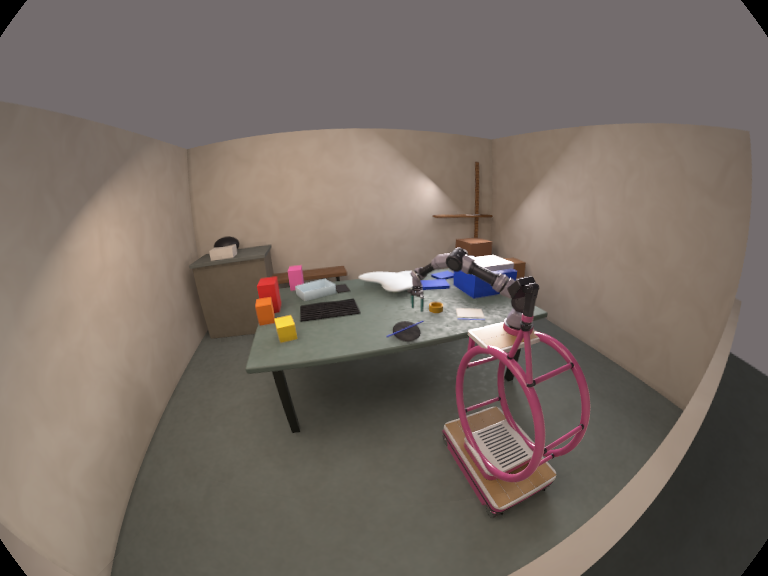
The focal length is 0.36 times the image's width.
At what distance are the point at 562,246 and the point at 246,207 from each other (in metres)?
4.39

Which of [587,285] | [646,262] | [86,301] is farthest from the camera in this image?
[587,285]

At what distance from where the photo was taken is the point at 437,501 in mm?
1363

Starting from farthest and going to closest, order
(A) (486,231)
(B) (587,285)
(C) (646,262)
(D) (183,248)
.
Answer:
(A) (486,231), (D) (183,248), (B) (587,285), (C) (646,262)

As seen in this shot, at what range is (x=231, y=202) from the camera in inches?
133.76

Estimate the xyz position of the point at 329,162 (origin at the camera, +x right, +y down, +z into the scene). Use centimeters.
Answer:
(-77.5, -178.5, 360.6)

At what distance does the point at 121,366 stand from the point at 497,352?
8.895 ft

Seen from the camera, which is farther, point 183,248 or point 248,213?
point 248,213

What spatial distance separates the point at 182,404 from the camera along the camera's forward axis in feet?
6.82

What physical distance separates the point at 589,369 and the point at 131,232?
490.1 centimetres

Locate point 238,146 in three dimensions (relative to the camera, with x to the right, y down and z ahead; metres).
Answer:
(-2.043, -1.987, 3.159)

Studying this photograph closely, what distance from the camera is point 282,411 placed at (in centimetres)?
217.0

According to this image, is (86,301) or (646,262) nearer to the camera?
(86,301)

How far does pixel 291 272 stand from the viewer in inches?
109.06

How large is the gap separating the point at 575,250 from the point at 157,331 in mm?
4929

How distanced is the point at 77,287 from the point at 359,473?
2.40 m

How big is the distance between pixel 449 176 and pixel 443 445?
3.84 m

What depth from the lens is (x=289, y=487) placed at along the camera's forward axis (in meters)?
1.46

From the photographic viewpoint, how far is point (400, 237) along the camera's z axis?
14.011 ft

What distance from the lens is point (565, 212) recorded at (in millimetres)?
2976

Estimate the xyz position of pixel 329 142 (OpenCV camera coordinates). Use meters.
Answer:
(-0.774, -2.067, 3.505)

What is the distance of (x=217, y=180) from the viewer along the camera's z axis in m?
3.23

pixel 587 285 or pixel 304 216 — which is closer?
pixel 587 285
